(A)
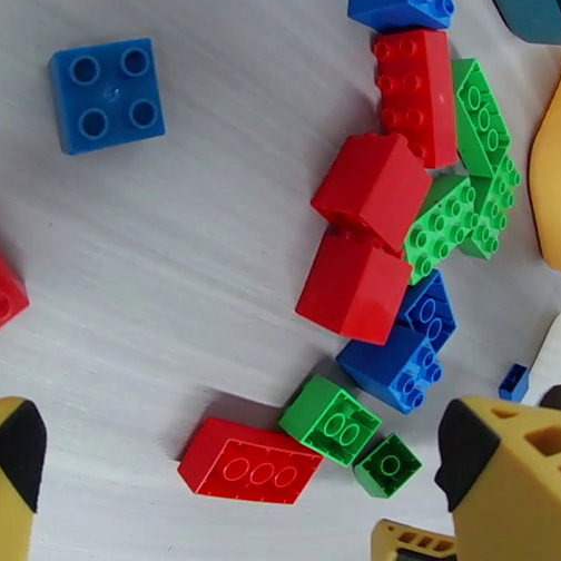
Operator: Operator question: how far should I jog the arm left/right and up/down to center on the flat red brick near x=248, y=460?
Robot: 0.9 cm to the right, then 9.6 cm down
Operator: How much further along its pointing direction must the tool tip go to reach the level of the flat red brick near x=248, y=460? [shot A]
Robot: 5.8 cm
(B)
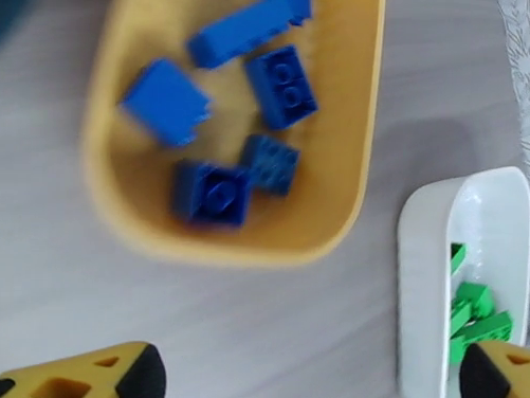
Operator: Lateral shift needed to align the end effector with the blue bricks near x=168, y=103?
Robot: 6.9 cm to the left
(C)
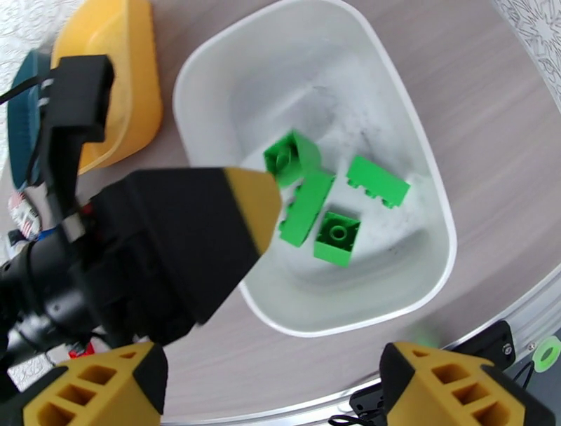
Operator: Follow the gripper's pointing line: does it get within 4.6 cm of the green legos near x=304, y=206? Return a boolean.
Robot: true
